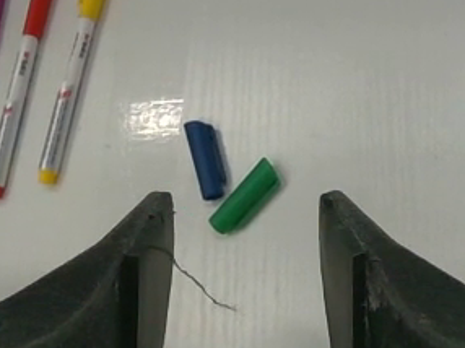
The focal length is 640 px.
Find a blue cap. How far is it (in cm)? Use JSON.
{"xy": [200, 135], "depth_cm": 32.5}
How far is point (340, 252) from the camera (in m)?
0.108
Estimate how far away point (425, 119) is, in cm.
29.4
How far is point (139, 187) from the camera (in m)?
0.342
